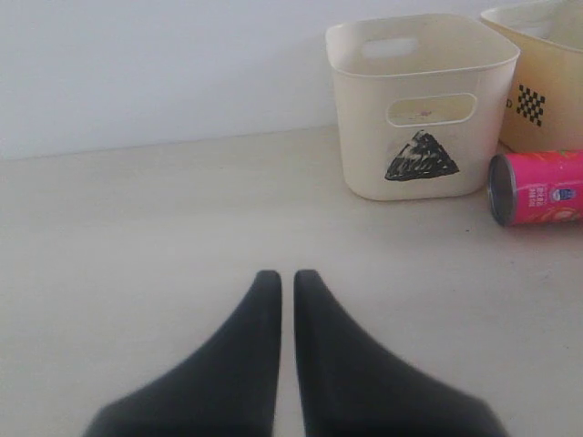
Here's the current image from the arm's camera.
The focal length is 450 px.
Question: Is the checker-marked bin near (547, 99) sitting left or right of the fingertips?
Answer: Going by the photo, right.

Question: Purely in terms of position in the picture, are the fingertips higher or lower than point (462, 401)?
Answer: In the picture, the fingertips appear higher than point (462, 401).

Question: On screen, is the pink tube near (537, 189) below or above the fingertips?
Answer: In the picture, the pink tube near (537, 189) is above the fingertips.

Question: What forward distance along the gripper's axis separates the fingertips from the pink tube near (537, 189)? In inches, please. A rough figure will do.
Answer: Still 10in.

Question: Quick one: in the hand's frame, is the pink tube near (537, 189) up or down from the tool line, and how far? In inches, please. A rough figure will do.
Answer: Shift 2in down.

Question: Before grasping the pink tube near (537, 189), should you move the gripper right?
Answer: yes

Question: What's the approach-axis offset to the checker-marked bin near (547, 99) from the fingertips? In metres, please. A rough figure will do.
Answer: About 0.34m, forward only.

